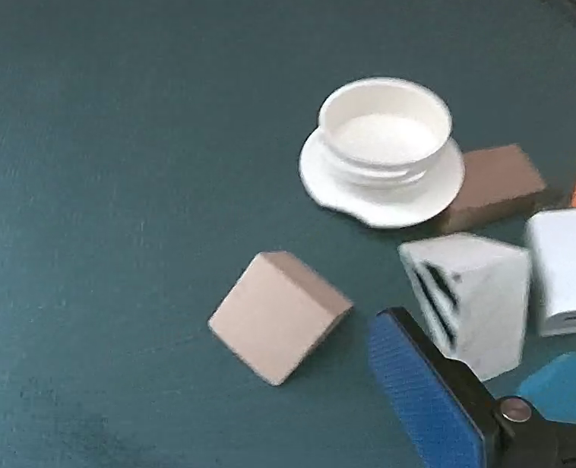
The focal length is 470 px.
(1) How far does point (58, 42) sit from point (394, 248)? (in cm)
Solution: Between point (394, 248) and point (58, 42), the distance is 20.0 cm.
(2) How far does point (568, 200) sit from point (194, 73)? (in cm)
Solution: Between point (194, 73) and point (568, 200), the distance is 19.6 cm.
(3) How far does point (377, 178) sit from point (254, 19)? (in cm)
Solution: Between point (254, 19) and point (377, 178), the distance is 14.9 cm.
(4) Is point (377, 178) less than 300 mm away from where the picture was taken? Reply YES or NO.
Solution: YES.
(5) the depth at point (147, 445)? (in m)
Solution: The range from the camera to point (147, 445) is 0.116 m.
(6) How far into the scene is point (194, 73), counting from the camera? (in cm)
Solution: The camera sees point (194, 73) at a depth of 21.5 cm.
